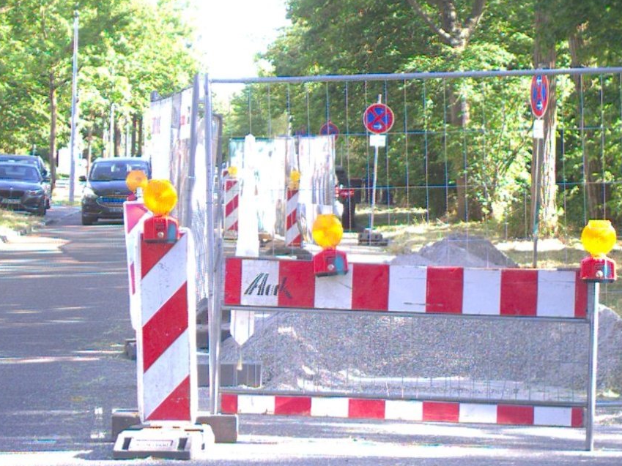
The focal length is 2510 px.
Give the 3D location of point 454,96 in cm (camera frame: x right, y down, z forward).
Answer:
(330, -313, 5792)

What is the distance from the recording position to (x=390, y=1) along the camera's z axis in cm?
6456

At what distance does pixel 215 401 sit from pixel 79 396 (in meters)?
1.09

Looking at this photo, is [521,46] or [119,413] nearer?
[119,413]

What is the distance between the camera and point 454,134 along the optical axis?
6097 centimetres

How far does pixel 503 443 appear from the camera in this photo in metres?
14.1

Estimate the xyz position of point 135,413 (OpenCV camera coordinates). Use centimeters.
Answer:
(-108, 111, 1549)

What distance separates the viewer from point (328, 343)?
18.4m

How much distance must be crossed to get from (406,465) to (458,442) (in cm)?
104

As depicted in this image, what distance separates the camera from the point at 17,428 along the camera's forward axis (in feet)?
48.2

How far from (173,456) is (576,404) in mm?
4424

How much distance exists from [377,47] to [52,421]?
51.6 meters

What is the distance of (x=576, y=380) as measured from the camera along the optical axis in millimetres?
18017

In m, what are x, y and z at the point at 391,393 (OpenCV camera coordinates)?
(0.54, 1.07, 17.01)

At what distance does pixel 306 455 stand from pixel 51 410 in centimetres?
286

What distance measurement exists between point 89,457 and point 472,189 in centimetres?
4887

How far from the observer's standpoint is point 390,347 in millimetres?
18646

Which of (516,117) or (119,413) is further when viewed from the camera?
(516,117)

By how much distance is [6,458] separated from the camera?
13.1m

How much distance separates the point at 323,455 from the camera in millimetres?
13387
